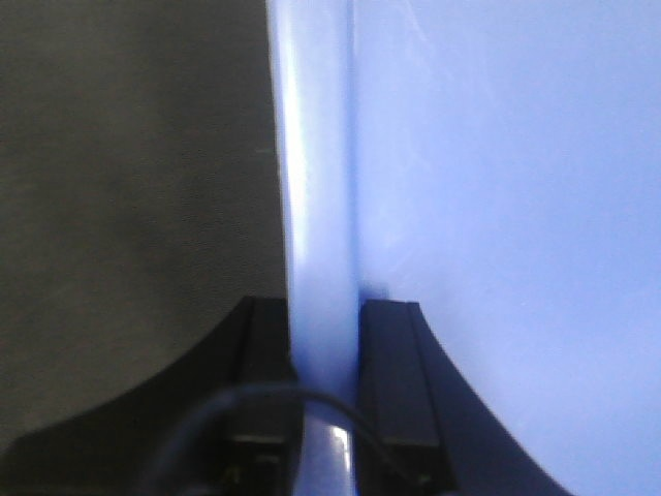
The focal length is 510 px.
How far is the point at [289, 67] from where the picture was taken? approximately 9.2 cm
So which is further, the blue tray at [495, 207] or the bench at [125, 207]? the bench
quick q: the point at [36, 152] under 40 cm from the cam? yes
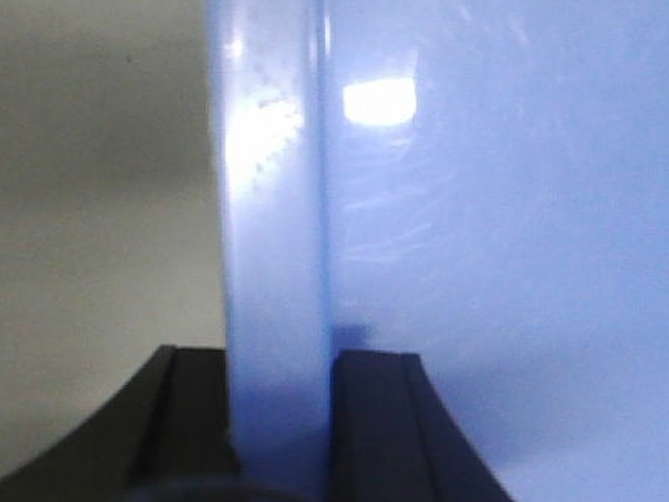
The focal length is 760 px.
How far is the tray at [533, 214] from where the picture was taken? approximately 12.6 cm
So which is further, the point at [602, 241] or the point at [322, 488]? the point at [602, 241]
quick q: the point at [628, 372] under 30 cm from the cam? yes
